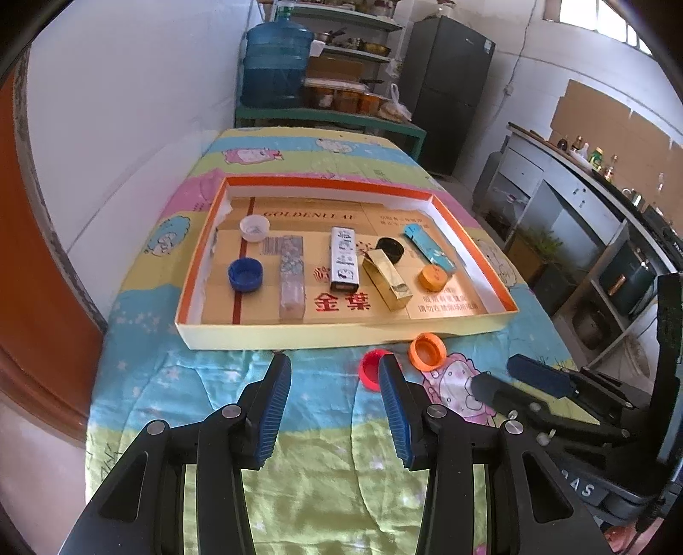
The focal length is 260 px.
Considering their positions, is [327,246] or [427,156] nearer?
[327,246]

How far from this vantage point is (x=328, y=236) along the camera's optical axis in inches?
11.04

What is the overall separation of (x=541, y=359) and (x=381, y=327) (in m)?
0.212

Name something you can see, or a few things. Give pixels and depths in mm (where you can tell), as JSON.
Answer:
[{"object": "white wall", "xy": [107, 128]}, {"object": "orange cap", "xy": [427, 351], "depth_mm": 205}, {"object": "orange-rimmed cardboard tray", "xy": [194, 273], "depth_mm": 191}, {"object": "red cap", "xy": [372, 368]}]

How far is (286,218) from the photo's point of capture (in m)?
0.299

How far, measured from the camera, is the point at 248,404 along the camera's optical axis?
80mm

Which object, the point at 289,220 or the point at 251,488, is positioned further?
the point at 289,220

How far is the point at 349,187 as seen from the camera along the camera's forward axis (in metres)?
0.339

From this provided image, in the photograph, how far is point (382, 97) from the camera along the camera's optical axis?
0.952 metres

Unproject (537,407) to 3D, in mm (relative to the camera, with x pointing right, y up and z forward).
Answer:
(104, -59, 98)

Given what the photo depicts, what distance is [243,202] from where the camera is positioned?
31.4 cm

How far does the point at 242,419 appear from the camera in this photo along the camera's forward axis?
2.84 inches

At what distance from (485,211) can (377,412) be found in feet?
5.570

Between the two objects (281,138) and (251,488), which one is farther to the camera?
(281,138)

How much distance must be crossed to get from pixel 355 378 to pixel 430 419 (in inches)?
4.56

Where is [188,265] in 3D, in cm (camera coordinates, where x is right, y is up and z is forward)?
(-14.3, 2.6, 22.4)

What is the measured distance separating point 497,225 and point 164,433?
174.4 centimetres

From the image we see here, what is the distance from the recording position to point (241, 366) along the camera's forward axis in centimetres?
17.3
